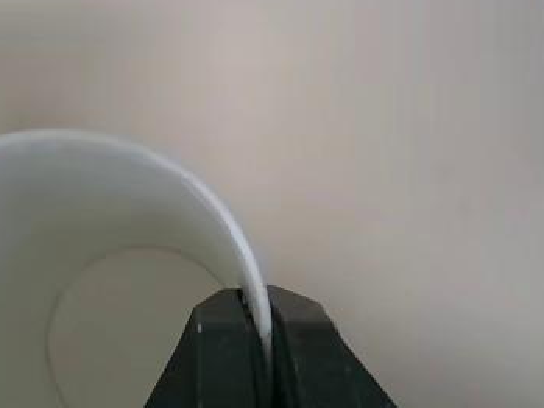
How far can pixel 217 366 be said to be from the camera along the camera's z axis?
6.8 cm

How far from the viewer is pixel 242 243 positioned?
0.084 meters

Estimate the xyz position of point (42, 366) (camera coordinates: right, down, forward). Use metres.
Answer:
(-0.054, 0.038, 0.137)

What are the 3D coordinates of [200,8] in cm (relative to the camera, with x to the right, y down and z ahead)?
(-2.6, -6.9, 22.2)

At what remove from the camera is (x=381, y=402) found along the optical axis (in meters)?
0.068

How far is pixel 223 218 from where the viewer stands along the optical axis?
8.7cm

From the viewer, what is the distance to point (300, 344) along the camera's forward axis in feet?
0.237

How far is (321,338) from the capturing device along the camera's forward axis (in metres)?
0.074

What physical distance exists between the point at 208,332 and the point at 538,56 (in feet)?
0.651

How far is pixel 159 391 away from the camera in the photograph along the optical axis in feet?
0.216

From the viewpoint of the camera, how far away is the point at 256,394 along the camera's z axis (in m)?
0.066

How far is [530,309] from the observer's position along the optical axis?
21.8 centimetres

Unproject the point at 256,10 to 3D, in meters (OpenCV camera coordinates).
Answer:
(-0.006, -0.068, 0.223)
